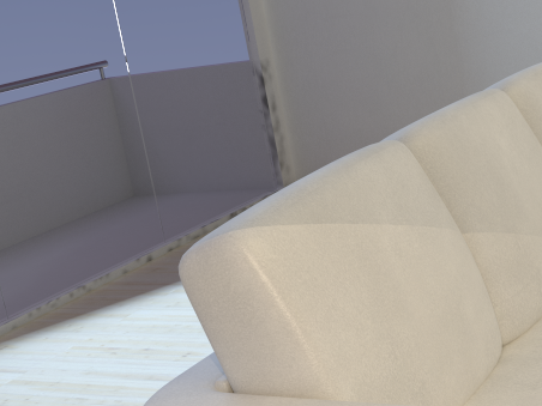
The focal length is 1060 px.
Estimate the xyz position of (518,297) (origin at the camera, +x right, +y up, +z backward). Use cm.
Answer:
(53, -21, -227)

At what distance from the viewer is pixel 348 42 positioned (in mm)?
5747

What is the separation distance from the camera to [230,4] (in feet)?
19.0

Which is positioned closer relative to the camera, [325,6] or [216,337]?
[216,337]

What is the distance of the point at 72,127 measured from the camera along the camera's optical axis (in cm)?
484

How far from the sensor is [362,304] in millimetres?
1824

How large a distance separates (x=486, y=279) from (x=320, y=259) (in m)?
0.56

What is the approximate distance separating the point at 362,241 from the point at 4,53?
3.01 metres

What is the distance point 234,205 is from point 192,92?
2.18 feet

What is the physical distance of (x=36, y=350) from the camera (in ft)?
13.7

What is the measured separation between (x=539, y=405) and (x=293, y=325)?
20.4 inches

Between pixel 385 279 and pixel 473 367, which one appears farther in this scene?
pixel 473 367

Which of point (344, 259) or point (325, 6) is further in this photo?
point (325, 6)

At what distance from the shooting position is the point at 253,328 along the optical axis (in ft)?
5.73

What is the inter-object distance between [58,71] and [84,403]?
5.83 ft

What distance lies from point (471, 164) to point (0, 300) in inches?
107

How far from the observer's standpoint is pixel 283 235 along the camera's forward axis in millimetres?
1778

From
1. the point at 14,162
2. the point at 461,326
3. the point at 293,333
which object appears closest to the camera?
the point at 293,333

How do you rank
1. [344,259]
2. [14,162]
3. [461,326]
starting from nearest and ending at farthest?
[344,259] → [461,326] → [14,162]

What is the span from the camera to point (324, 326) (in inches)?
68.5

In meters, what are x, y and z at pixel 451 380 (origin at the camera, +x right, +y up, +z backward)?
(0.33, -0.33, -1.96)

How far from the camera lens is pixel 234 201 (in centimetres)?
577

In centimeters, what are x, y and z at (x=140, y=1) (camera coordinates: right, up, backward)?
(-63, 98, -522)
